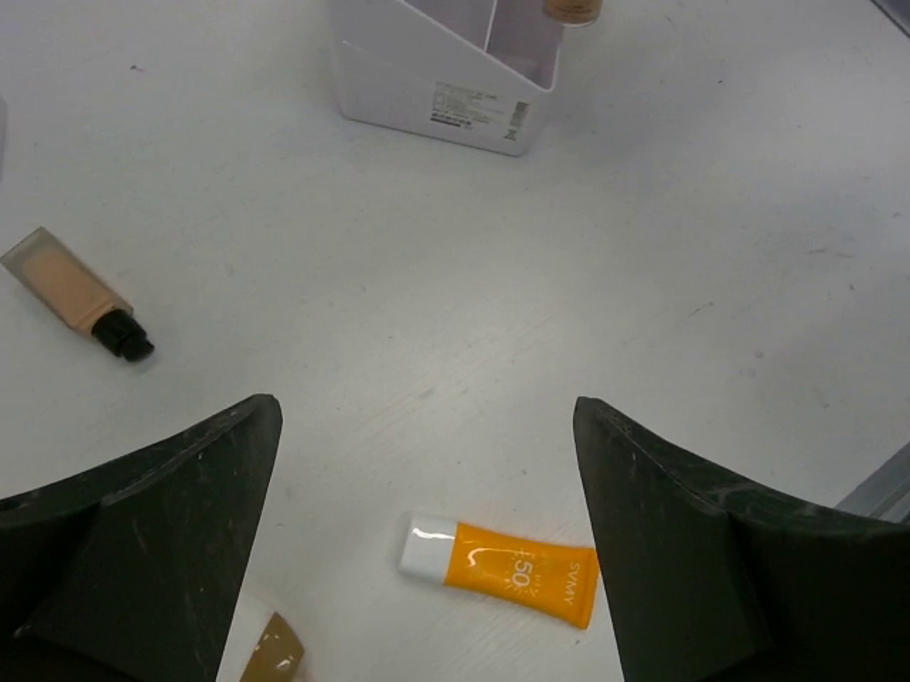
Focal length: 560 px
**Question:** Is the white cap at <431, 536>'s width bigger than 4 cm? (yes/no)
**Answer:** no

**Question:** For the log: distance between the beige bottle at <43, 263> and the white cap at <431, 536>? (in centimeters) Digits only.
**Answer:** 28.1

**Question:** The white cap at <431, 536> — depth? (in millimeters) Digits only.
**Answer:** 318

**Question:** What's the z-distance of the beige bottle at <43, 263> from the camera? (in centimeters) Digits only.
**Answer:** 32.9

